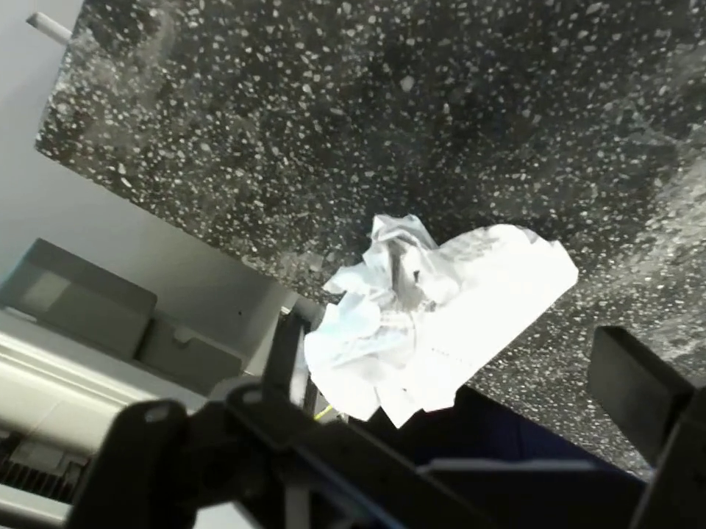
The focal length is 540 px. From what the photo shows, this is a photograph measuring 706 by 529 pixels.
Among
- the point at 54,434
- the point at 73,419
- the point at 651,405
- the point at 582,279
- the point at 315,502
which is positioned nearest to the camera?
the point at 315,502

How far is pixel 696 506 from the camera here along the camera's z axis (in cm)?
7.6

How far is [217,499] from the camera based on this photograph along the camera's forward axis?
112 mm

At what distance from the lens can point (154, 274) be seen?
0.508 meters

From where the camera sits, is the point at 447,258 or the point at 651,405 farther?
the point at 447,258

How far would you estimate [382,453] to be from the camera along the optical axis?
90 millimetres

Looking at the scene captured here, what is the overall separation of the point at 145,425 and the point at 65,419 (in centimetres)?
38.4

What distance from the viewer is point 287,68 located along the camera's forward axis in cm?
17.8

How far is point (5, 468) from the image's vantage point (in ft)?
1.588

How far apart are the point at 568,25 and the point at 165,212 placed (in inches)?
6.64

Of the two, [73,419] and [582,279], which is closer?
[582,279]

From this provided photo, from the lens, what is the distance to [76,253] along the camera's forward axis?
18.32 inches

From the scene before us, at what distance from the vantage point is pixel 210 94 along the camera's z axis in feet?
0.617

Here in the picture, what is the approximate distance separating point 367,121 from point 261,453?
0.124 m

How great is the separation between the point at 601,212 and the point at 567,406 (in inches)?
5.78

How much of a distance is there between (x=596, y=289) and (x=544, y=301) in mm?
54

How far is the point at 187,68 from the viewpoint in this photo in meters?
0.182

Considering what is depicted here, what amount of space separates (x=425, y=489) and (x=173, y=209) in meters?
0.183

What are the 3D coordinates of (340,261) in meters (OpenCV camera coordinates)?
(-0.006, -0.001, 0.242)

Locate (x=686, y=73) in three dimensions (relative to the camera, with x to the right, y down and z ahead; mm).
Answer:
(100, -58, 164)

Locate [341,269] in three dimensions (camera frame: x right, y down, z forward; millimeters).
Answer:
(-4, 2, 199)

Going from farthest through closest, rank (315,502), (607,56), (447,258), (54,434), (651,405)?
(54,434)
(447,258)
(607,56)
(651,405)
(315,502)

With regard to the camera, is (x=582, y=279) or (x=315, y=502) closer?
(x=315, y=502)
